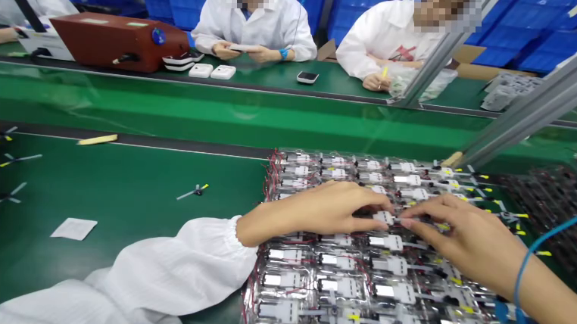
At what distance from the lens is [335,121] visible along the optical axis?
94.1cm

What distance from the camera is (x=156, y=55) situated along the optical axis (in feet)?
2.304

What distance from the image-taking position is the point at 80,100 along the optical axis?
3.126 ft

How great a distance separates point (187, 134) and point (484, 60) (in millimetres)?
4335

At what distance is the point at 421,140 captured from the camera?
2.634 feet

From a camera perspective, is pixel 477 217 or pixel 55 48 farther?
pixel 55 48

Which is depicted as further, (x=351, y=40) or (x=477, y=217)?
(x=351, y=40)

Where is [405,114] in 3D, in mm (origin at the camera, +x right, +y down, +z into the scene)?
(379, -202, 752)

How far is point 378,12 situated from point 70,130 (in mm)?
1073

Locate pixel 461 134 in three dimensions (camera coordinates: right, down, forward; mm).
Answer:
(571, -124, 778)

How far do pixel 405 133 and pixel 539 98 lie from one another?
1.587 feet

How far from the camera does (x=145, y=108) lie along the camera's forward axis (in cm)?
94.4

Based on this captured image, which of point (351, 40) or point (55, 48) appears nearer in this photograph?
point (55, 48)

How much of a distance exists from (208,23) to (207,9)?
6.3 centimetres

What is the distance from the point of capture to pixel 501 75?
2.890 ft

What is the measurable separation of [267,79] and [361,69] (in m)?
0.356

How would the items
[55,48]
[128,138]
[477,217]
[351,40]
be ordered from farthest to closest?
1. [351,40]
2. [55,48]
3. [128,138]
4. [477,217]

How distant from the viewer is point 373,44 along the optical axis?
902mm

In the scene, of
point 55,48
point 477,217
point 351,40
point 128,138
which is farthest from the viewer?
point 351,40

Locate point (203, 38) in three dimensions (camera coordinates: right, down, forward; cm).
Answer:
(-34.4, -66.3, 88.6)

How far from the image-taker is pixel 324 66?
975mm

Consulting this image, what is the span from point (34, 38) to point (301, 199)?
1008 millimetres

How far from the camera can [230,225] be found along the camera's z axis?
26.9 cm
